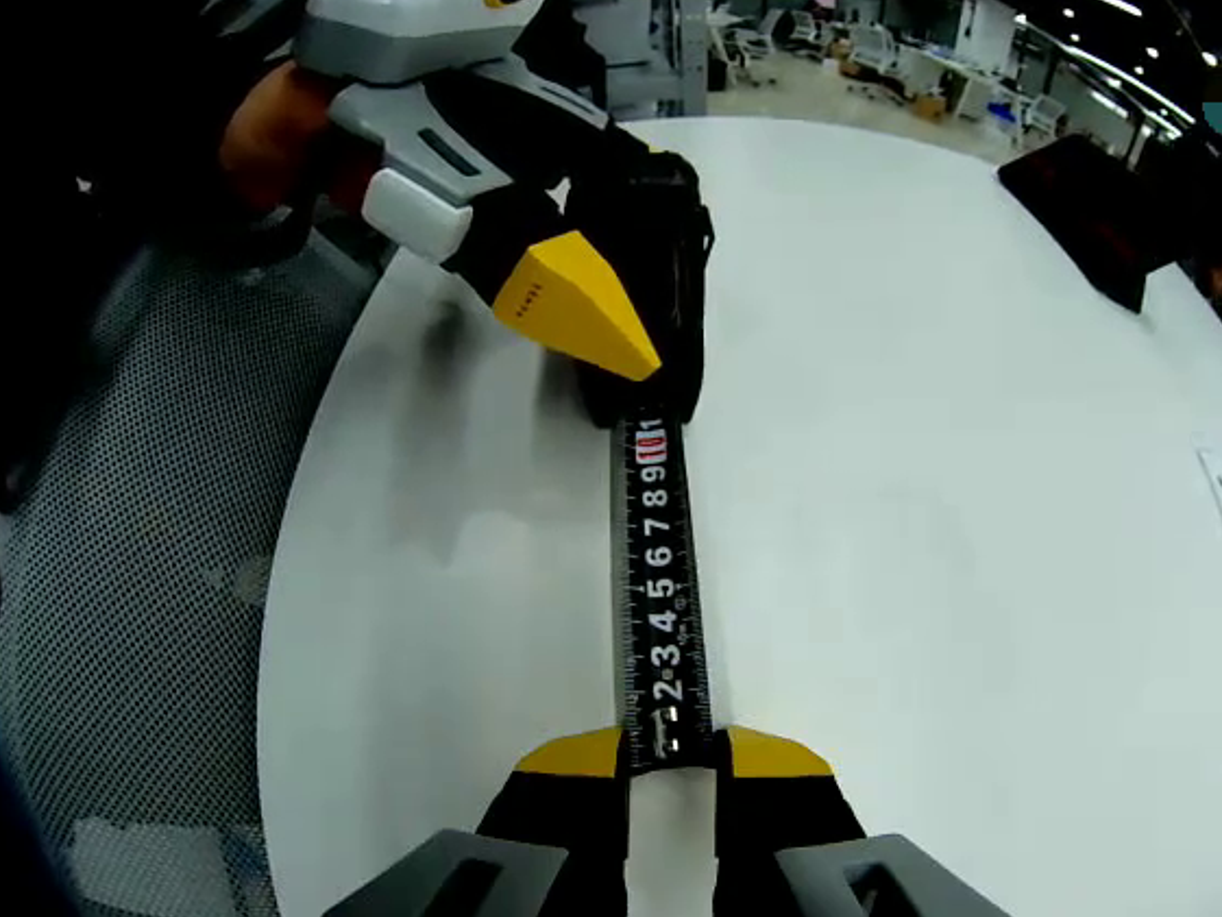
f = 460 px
(1) Determine whether the tape measure at pixel x=665, y=706 is narrower than 1 centimeter.
Solution: nope
